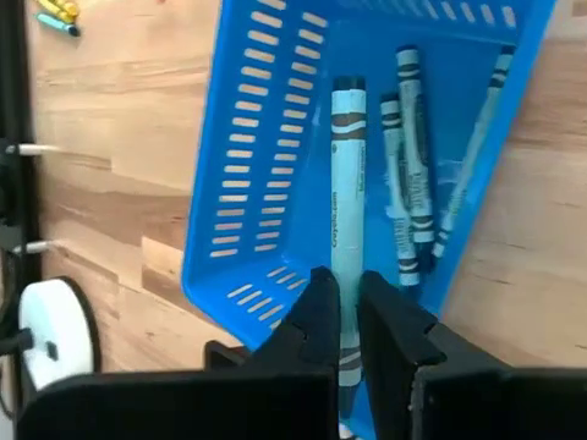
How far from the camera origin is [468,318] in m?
0.159

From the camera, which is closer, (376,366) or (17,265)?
(376,366)

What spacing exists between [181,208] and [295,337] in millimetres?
230

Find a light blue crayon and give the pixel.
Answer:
[346, 209]

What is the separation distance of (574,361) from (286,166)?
0.472 ft

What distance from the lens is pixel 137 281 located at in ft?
1.097

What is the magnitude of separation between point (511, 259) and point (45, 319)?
41.8 centimetres

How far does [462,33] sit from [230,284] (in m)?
0.145

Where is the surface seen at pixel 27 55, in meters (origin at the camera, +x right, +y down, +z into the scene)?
(-0.277, -0.172, 0.428)

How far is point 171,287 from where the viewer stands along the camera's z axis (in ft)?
0.990

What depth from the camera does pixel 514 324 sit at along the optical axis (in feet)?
0.485

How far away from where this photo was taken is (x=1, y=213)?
440mm

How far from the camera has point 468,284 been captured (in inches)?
6.20

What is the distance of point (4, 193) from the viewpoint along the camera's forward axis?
17.22 inches

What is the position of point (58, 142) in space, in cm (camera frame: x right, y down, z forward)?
(-23.2, -7.7, 40.5)

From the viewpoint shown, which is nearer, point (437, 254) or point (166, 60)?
point (437, 254)

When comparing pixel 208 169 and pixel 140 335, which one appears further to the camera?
pixel 140 335

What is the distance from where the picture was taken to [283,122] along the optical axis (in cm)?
18.6
